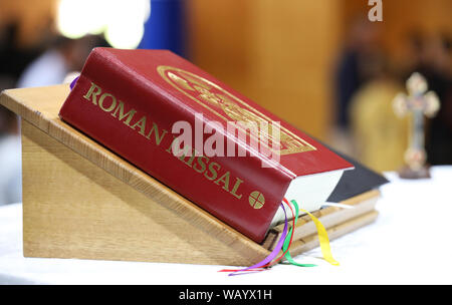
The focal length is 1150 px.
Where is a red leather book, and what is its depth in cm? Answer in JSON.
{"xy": [206, 106], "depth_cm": 139.8}
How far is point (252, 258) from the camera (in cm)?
133.9
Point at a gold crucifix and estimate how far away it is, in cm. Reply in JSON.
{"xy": [417, 128], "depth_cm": 223.2}
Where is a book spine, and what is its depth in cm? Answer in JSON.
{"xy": [153, 142], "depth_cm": 135.9}
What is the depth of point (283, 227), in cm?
138.3
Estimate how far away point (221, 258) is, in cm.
135.2
